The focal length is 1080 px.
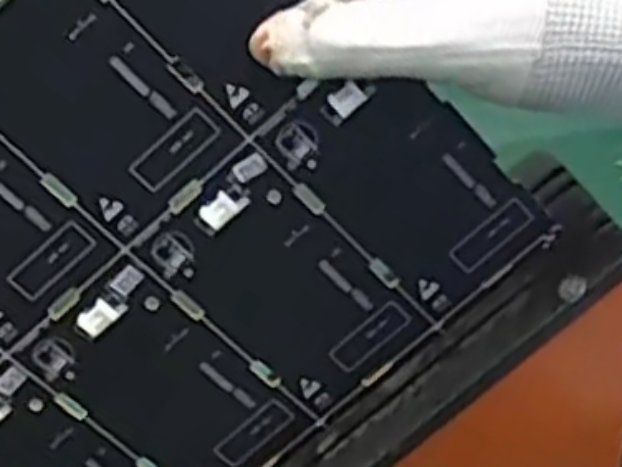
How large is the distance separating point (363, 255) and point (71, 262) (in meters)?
0.100

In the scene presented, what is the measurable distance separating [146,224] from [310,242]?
57mm

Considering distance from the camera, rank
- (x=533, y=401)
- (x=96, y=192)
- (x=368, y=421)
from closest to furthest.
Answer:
(x=96, y=192) → (x=368, y=421) → (x=533, y=401)

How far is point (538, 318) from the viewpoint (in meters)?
0.371

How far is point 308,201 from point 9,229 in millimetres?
100

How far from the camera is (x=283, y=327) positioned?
389 mm

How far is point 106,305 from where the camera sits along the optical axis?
37.4cm

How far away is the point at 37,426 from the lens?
15.47 inches

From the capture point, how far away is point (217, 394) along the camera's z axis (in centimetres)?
39.7

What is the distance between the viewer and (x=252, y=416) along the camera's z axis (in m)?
0.403

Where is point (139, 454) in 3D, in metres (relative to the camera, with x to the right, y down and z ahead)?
(-0.063, 0.081, 0.405)

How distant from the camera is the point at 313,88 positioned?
1.146 feet

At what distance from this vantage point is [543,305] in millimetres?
373

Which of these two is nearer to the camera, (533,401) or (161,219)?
(161,219)

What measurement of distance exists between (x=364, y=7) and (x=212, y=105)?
2.34 inches

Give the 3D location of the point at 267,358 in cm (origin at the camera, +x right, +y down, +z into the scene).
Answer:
(-1.6, 4.5, 39.3)

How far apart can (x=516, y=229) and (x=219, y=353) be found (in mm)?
115

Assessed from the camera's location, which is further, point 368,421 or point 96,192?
point 368,421

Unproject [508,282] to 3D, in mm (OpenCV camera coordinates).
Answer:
(71, 17, 388)

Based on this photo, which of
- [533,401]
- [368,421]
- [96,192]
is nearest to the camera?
[96,192]

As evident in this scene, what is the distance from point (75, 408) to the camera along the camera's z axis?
39.2cm

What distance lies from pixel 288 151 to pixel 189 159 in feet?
0.109

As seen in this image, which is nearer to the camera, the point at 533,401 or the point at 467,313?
the point at 467,313
